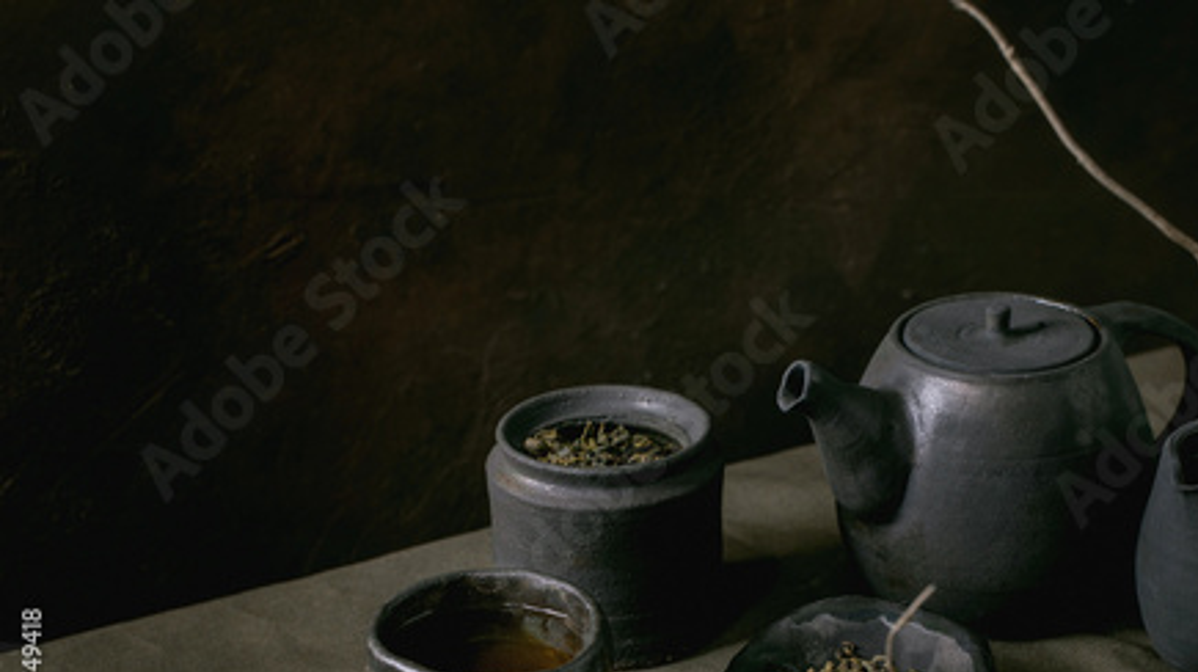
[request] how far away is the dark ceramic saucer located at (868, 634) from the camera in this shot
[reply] Looks like 0.915 m.
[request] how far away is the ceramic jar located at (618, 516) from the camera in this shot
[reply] Looks like 0.904 m.
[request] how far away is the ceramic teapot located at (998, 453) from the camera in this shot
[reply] Looks like 0.904 m.
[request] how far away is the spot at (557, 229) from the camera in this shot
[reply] Looks like 1.155 m.
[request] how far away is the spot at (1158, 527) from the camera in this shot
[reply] Looks like 0.891 m.
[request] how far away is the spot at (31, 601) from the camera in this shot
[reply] Looks like 1.088 m.
